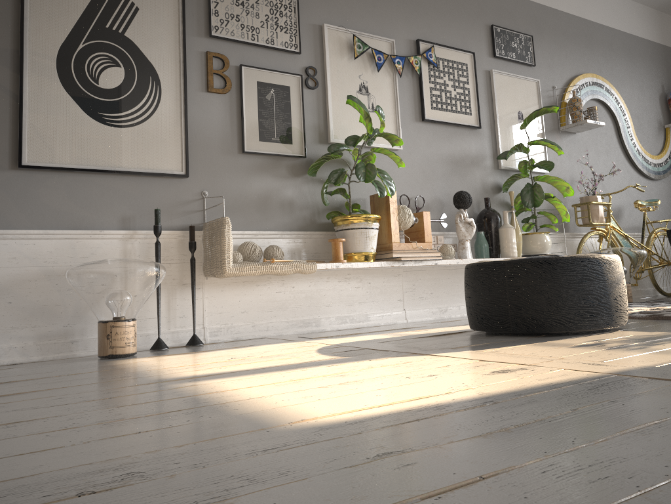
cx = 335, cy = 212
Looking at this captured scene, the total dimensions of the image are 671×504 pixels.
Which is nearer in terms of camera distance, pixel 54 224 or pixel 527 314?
pixel 527 314

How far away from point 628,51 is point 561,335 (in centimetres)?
438

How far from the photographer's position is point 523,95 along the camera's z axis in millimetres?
4776

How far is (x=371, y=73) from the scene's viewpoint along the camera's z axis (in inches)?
155

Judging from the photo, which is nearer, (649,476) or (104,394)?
(649,476)

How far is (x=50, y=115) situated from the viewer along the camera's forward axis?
2799 mm

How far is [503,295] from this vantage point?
101 inches

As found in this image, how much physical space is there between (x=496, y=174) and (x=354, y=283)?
1.59 meters

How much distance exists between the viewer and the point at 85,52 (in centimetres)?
293

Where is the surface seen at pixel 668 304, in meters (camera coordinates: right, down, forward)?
(2.22, 0.62, 3.87)

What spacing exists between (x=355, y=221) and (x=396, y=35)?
156cm

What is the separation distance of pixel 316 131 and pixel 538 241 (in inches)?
73.1

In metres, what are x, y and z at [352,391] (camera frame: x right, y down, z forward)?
(0.04, 0.45, 1.45)

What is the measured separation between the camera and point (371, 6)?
4036mm

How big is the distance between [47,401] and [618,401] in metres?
1.40

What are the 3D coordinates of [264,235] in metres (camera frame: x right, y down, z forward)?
(-0.41, 0.13, 3.34)

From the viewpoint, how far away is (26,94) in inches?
108

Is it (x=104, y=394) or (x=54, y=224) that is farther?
(x=54, y=224)

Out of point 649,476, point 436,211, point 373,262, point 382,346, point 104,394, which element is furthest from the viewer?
point 436,211

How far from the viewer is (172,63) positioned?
3.17 m

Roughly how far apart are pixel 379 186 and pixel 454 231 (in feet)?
3.41

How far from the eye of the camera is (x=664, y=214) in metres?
5.75

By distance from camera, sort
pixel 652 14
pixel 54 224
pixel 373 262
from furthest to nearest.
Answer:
pixel 652 14, pixel 373 262, pixel 54 224
